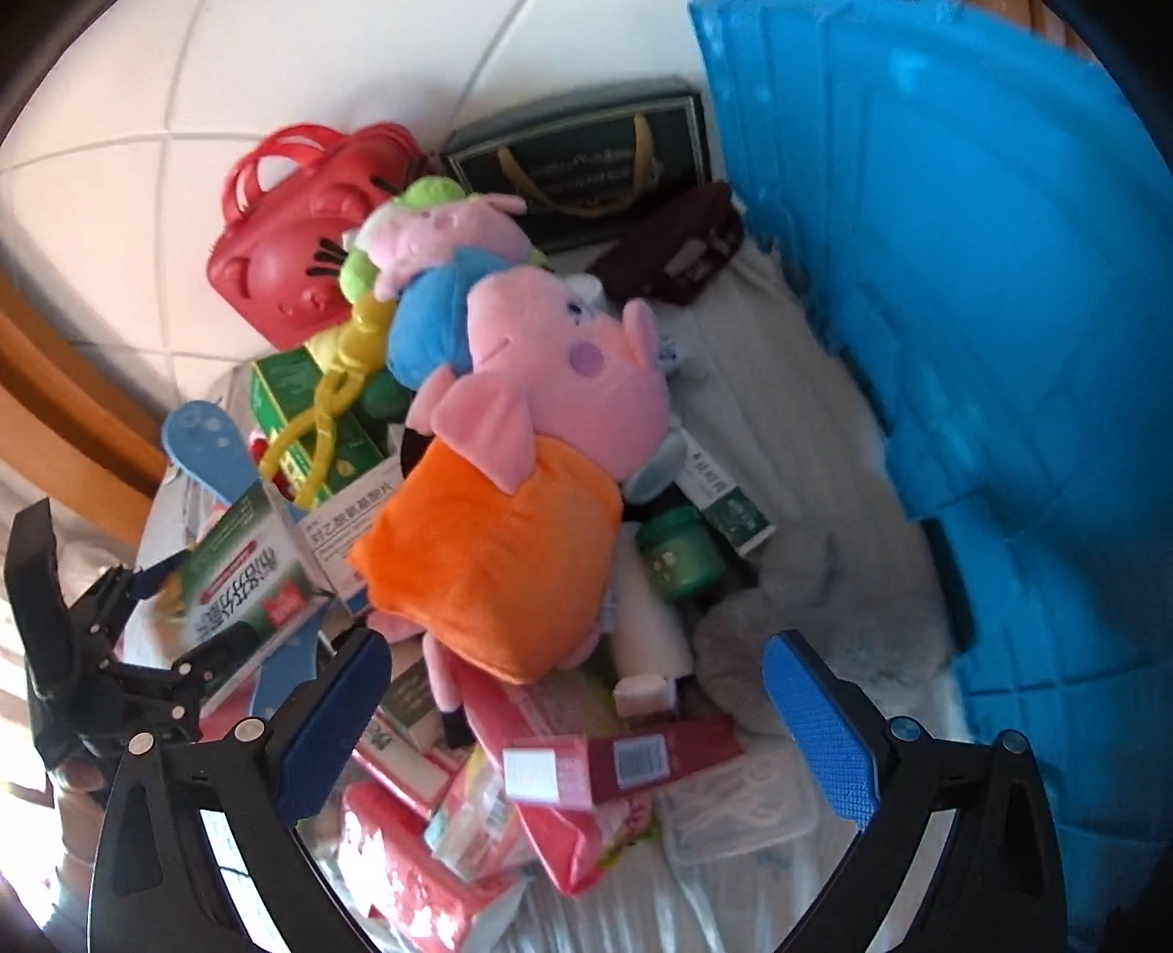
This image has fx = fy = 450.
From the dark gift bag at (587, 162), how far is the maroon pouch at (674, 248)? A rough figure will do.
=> 0.14 metres
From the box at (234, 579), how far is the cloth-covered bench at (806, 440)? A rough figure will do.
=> 0.37 metres
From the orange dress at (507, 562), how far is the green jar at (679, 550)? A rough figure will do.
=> 0.10 metres
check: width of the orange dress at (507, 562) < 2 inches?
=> no
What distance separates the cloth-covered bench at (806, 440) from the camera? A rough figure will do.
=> 0.29 metres
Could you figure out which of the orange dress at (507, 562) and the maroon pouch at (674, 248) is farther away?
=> the maroon pouch
